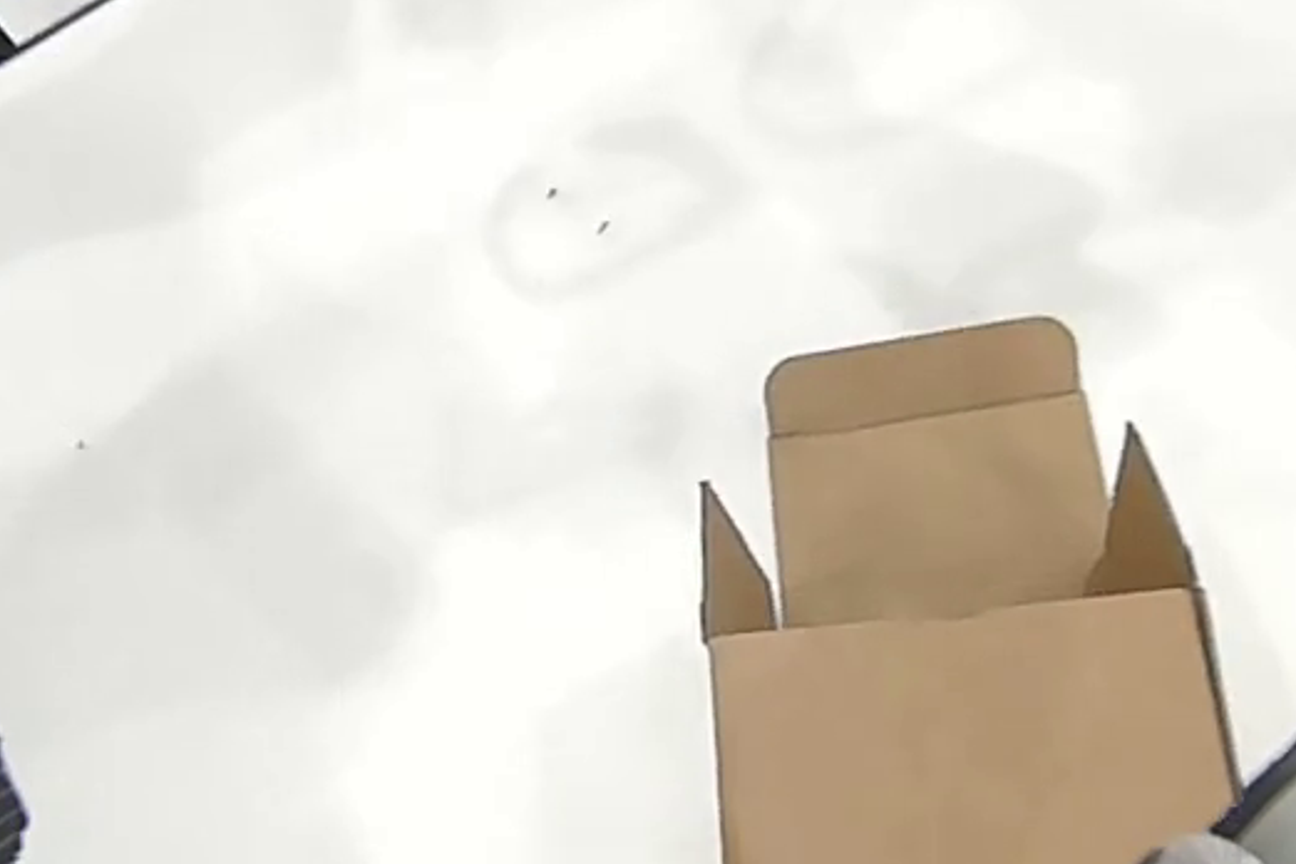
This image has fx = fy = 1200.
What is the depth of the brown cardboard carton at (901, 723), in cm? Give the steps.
Physical span: about 8.3 cm
Endpoints: (716, 737), (1216, 701)
Apparent span = sqrt((1216 - 716)^2 + (737 - 701)^2) = 501 px
Distance = focal length * physical span / apparent span = 1200 * 8.3 / 501 = 19.9 cm
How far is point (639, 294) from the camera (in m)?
0.352
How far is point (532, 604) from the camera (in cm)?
32.6
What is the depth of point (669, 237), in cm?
35.7
